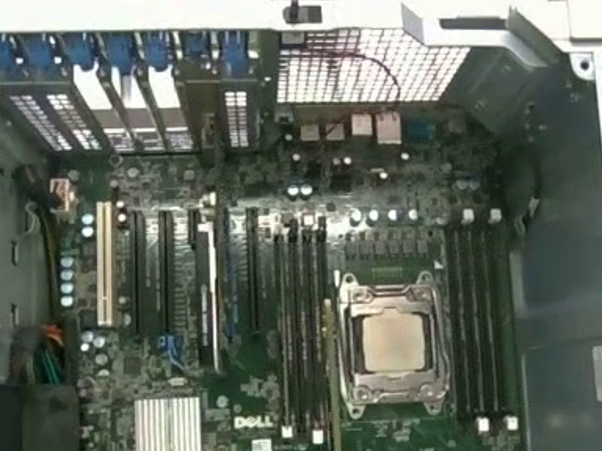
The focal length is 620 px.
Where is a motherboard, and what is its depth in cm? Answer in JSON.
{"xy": [212, 273], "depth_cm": 36.9}
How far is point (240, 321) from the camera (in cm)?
43.7
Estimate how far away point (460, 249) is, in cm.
45.3
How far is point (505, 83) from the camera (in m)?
0.36
